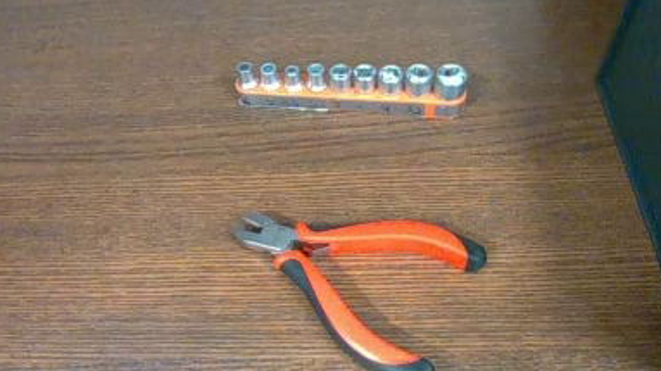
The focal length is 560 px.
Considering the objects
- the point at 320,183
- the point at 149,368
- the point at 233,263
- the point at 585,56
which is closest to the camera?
the point at 149,368

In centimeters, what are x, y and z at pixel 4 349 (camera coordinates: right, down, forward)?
(-13.9, 7.0, 23.6)

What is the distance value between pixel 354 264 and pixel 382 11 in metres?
0.177

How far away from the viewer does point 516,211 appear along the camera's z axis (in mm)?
257

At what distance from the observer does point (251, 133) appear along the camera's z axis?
0.979 feet

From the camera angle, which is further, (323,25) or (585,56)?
(323,25)

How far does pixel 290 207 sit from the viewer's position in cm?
26.8

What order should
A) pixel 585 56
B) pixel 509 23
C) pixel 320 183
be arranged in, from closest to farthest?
pixel 320 183, pixel 585 56, pixel 509 23

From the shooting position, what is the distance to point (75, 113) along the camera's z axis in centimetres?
31.8

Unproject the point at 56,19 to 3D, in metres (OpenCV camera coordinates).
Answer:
(-0.176, -0.106, 0.371)

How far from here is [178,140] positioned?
30.0 cm

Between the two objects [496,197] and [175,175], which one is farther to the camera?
[175,175]

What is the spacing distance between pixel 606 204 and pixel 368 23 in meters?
0.174

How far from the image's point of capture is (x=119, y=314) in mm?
242

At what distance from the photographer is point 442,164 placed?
0.277 m

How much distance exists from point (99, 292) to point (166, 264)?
31mm

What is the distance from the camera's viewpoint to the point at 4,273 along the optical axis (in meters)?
0.258

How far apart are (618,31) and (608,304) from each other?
135 millimetres

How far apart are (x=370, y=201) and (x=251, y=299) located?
0.238 ft

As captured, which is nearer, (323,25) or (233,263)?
(233,263)

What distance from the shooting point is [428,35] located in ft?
1.098

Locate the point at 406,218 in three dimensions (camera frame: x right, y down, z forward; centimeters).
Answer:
(3.5, 1.5, 25.9)

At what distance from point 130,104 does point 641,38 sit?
0.262 meters
